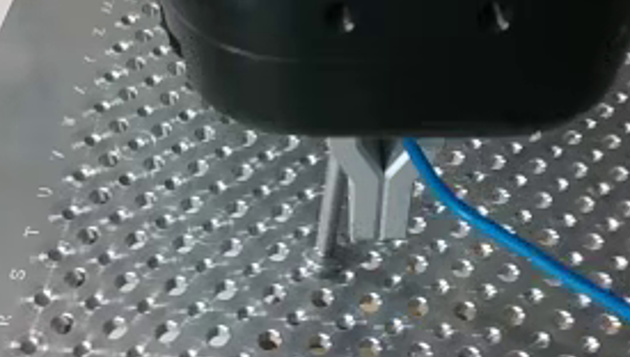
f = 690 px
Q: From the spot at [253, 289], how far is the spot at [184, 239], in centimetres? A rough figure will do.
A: Looks like 4cm.
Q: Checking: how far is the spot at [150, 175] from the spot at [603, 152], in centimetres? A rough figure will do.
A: Just about 22cm.
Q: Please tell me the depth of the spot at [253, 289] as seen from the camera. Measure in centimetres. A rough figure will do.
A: Roughly 29cm from the viewpoint.
